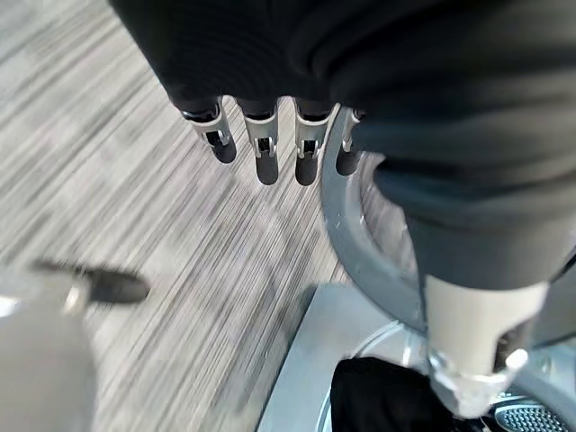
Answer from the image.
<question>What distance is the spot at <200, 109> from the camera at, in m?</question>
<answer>Somewhere near 0.109m.</answer>
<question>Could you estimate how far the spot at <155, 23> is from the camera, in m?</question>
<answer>That's 0.063m.</answer>
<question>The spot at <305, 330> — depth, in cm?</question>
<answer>68.1cm, roughly.</answer>
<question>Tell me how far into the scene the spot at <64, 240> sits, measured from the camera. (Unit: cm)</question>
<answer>The spot at <64, 240> sits about 47.8cm away.</answer>
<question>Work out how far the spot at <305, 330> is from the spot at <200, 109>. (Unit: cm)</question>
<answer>Around 64.2cm, point to point.</answer>
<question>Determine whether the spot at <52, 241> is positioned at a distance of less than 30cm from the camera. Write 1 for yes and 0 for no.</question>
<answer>0</answer>
